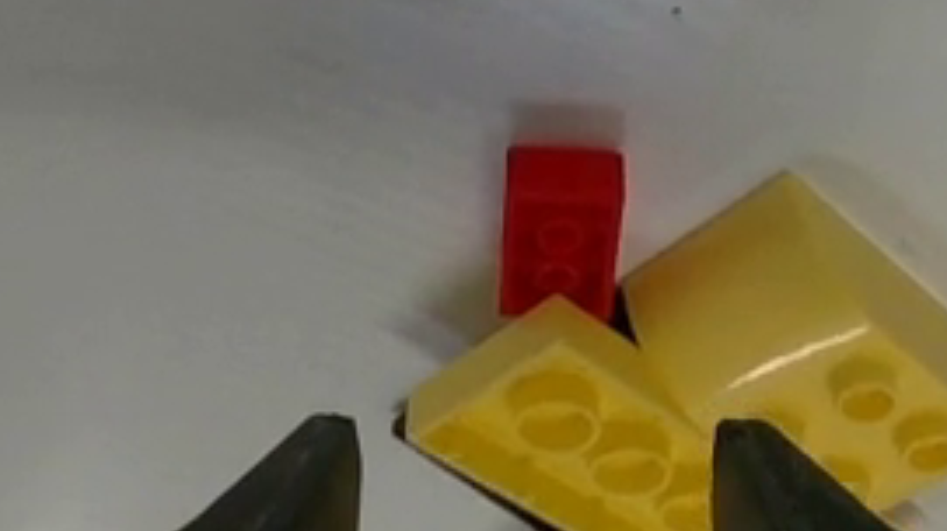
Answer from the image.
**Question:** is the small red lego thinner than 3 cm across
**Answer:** Yes

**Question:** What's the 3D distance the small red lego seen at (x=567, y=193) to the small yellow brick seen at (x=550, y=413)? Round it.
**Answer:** 4 cm

